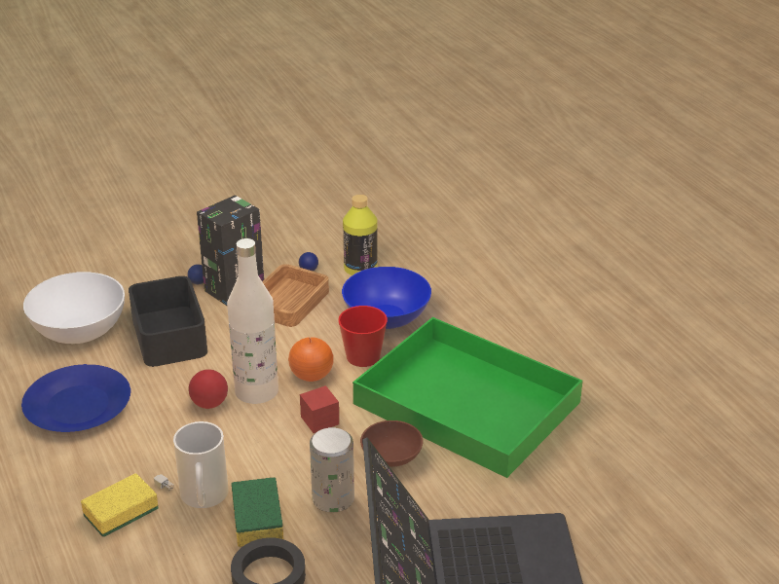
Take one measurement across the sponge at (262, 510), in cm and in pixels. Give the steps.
Real span ≈ 6.8 cm
Edges: (234, 514), (280, 509)
Span in the image = √((280 - 234)² + (514 - 509)²) = 46 px
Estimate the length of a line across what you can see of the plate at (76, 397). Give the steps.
Real span ≈ 18.1 cm
Edges: (21, 404), (129, 392)
Span in the image = √((129 - 21)² + (404 - 392)²) = 109 px
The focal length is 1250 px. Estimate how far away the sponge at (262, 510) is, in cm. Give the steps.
Distance from the camera = focal length · real span / span in the image = 1250 · 6.8 / 46 = 184.8 cm
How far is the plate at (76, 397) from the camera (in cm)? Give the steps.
Distance from the camera = focal length · real span / span in the image = 1250 · 18.1 / 109 = 207.6 cm
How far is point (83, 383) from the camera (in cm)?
218.0
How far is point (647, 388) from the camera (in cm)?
217.9
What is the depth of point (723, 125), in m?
3.019
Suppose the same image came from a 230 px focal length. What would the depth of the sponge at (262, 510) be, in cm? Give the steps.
Distance from the camera = focal length · real span / span in the image = 230 · 6.8 / 46 = 34.0 cm
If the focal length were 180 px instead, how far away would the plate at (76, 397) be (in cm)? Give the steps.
Distance from the camera = focal length · real span / span in the image = 180 · 18.1 / 109 = 29.9 cm
